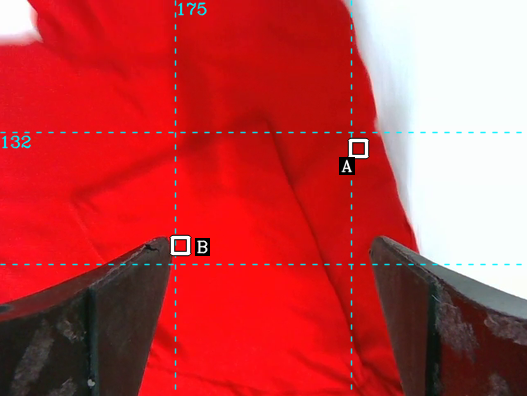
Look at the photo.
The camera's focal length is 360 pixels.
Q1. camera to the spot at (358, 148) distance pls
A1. 23.3 centimeters

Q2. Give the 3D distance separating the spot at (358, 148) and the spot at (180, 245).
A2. 14.8 centimeters

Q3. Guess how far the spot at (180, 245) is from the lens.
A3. 27.0 centimeters

